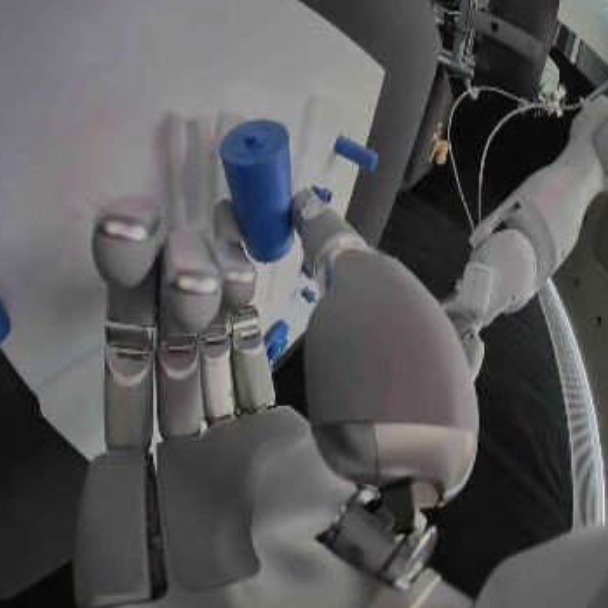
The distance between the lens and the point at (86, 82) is 4.7 cm.
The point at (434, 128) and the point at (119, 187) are 164.6 cm apart.
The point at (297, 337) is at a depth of 45.8 cm.
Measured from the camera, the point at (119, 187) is 8.2 cm away.
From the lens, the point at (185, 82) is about 8.2 cm away.
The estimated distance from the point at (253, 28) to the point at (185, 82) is 4.8 cm.
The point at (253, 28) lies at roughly 9.1 cm from the camera.
